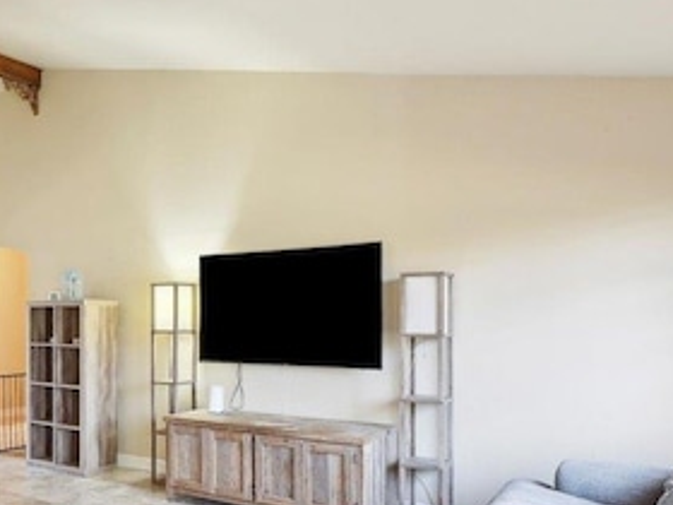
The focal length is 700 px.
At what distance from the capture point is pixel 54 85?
20.8 feet

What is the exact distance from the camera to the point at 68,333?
19.0 feet

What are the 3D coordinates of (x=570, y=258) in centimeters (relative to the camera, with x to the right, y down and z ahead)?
(128, 6, 449)

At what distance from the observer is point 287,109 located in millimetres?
5243

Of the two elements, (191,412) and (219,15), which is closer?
(219,15)

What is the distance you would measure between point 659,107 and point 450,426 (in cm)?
211

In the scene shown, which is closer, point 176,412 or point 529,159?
point 529,159

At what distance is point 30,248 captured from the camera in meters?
6.38

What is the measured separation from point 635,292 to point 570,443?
929mm

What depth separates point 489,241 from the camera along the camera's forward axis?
4.64 metres

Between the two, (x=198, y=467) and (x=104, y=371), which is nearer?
(x=198, y=467)

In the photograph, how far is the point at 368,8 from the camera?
3735mm

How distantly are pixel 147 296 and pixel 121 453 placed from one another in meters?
1.42

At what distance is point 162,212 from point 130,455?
2.14 meters

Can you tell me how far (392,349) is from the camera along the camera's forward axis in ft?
15.7

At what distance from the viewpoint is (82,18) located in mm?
4536

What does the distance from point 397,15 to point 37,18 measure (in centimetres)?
252

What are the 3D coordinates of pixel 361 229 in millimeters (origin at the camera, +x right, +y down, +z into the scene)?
(125, -140, 4938)

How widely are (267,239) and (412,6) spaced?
211 cm

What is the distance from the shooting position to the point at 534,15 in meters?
3.63

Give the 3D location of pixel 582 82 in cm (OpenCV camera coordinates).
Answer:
(132, -94, 455)
